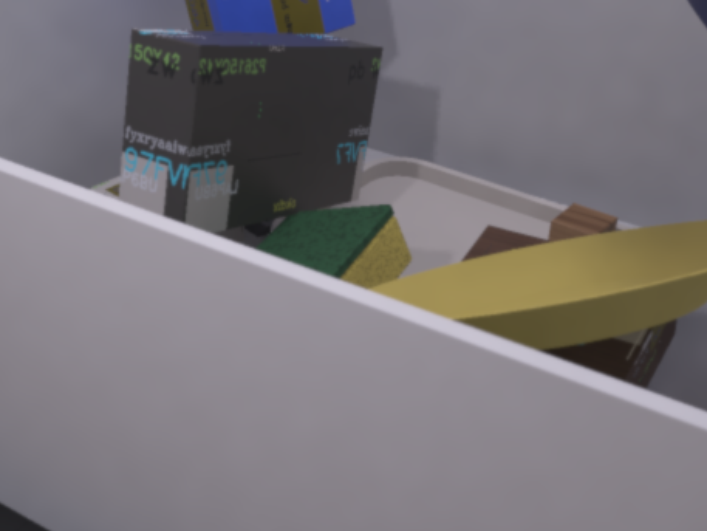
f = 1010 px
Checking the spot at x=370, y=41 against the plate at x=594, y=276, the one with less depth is the plate at x=594, y=276.
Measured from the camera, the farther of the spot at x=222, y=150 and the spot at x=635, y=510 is the spot at x=222, y=150.
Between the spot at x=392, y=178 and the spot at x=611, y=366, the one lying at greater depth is the spot at x=392, y=178.
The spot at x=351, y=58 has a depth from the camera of 55.6 cm.
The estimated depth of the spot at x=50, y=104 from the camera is 57.1 cm.
